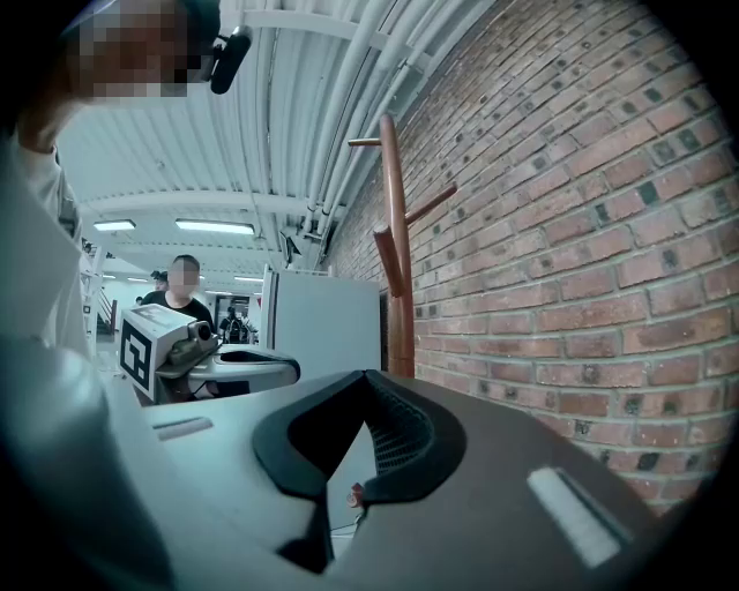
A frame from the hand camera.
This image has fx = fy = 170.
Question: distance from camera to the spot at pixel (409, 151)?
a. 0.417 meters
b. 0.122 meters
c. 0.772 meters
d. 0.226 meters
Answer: c

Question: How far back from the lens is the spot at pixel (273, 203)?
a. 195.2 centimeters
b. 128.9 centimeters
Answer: a

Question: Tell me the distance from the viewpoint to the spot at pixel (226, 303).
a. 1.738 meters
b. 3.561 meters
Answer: b

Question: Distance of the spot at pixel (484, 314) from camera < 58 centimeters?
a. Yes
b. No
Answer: a

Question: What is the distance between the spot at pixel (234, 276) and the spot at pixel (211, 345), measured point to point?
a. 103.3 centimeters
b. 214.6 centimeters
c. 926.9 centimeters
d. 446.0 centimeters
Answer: d

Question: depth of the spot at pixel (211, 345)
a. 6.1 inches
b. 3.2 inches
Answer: a

